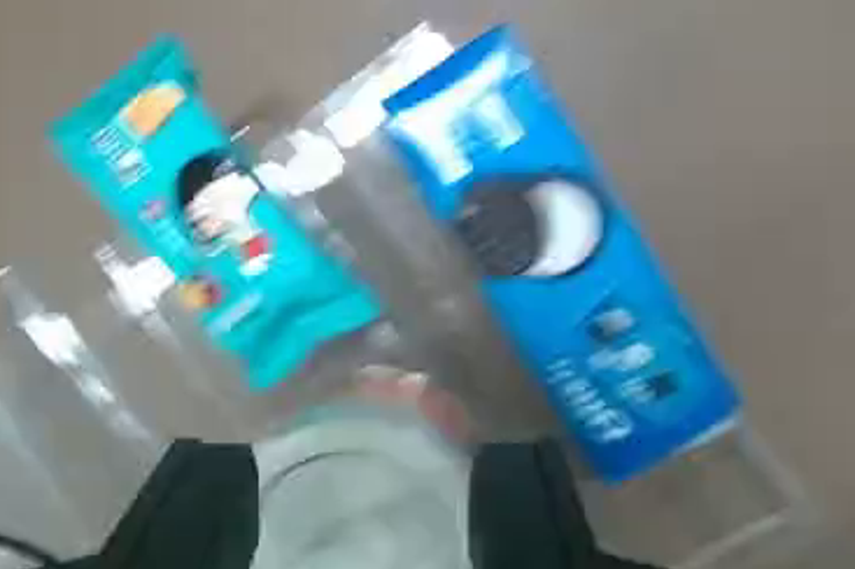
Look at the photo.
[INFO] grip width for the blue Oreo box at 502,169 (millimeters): 62
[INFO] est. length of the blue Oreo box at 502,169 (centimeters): 17.3
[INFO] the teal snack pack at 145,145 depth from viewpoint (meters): 0.312
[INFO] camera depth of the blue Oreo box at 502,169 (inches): 13.6
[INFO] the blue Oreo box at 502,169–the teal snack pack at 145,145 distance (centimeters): 13.1
